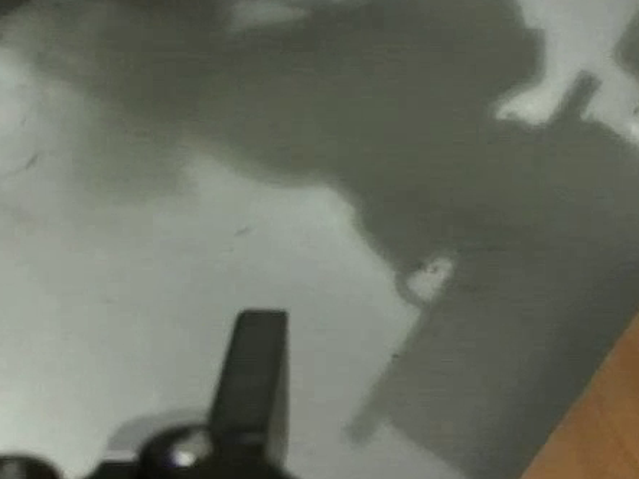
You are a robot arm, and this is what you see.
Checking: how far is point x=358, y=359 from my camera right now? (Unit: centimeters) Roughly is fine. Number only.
105
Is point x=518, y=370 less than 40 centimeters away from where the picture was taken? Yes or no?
No
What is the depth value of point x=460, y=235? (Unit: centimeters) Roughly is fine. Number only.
102
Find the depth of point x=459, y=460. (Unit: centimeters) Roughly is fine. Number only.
105
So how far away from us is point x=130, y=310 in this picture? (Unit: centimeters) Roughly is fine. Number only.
107
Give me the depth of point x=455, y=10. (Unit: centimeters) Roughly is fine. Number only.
99
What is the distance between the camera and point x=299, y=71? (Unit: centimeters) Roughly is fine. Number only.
102
